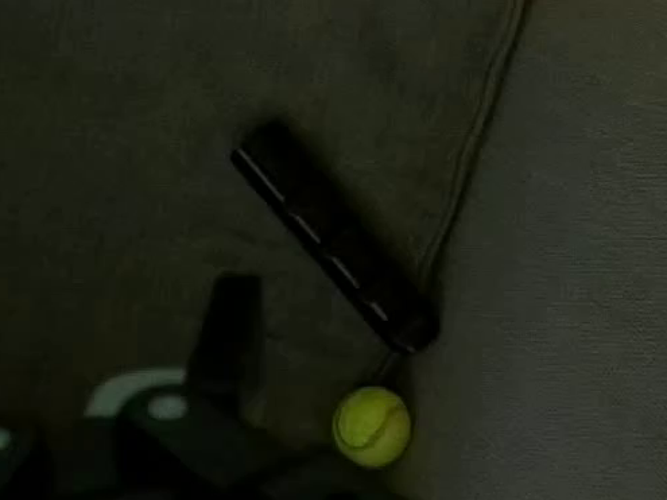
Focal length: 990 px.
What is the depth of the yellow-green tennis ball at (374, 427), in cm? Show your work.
Physical span ≈ 6.2 cm
Edges: (337, 409), (407, 443)
Span in the image = √((407 - 337)² + (443 - 409)²) = 78 px
Distance = focal length × physical span / span in the image = 990 × 6.2 / 78 = 78.7 cm
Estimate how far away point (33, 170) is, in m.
0.742
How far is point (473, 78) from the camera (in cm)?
78.4
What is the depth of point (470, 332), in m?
0.766
